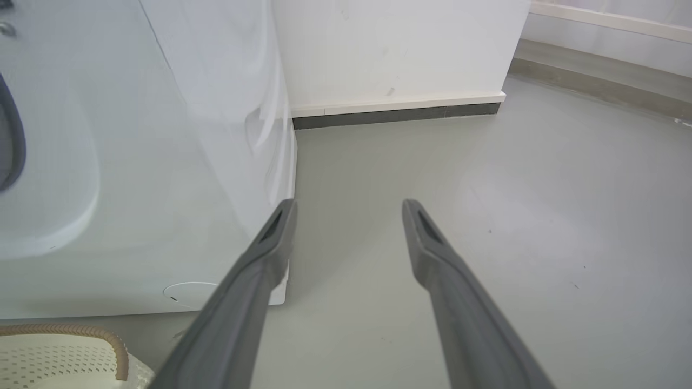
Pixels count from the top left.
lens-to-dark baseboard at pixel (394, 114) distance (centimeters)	88.5
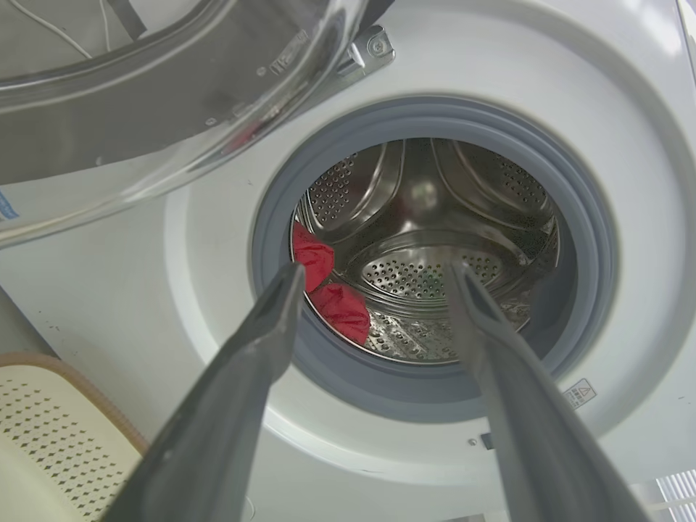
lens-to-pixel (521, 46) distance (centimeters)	25.0
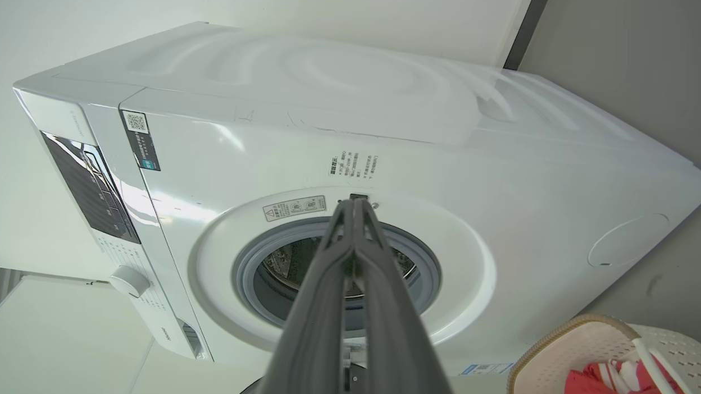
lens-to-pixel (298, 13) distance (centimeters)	71.7
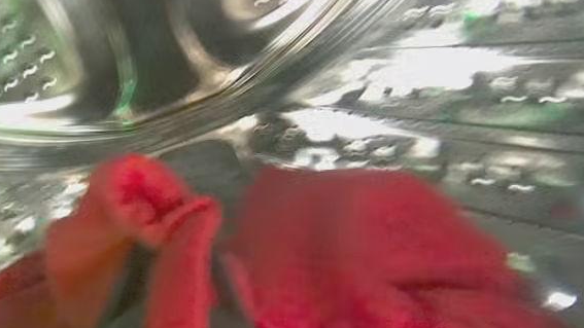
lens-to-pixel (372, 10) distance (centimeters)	37.8
